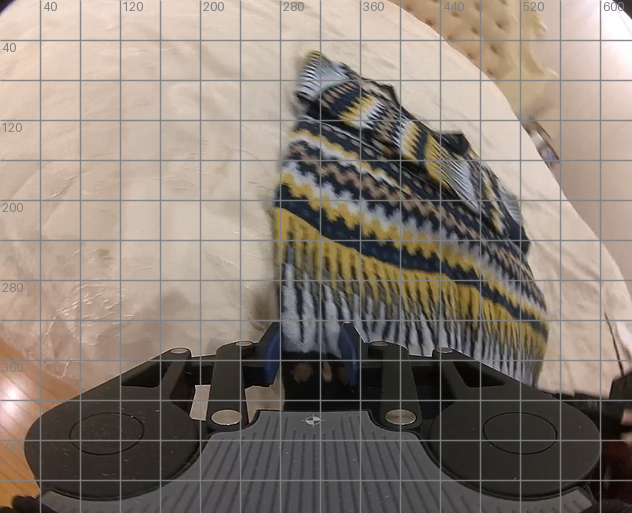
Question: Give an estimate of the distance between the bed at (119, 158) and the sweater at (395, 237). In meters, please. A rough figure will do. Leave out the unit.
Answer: 0.22

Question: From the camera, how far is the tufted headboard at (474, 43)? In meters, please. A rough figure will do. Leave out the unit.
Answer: 1.18

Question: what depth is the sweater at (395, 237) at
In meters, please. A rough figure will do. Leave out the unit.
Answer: 0.24

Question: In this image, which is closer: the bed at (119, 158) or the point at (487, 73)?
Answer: bed at (119, 158)

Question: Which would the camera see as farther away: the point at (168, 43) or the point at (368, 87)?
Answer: point at (368, 87)

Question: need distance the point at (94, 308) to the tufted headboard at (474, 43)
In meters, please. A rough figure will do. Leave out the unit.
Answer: 2.01

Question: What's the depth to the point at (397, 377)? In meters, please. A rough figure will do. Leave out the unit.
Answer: 0.08

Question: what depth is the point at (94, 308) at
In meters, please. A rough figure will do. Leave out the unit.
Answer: 0.12

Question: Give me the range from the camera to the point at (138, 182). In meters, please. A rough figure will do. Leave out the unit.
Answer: 0.16

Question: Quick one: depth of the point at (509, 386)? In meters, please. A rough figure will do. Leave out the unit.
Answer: 0.06

